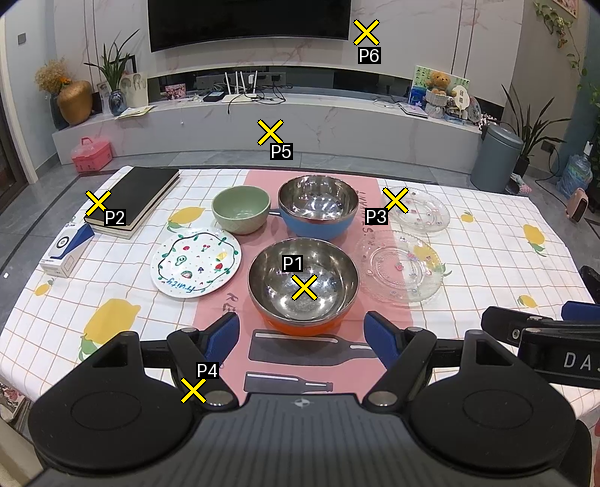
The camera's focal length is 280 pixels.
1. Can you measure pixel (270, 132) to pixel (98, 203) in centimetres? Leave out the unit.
119.2
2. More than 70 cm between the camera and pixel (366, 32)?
Yes
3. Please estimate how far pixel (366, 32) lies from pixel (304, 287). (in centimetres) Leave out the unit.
161.6
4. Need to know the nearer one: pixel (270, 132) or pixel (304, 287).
pixel (304, 287)
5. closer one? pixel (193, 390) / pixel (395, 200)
pixel (193, 390)
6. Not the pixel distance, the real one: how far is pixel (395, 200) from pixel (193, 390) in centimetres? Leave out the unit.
55.4
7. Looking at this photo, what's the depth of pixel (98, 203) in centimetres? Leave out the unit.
48.1
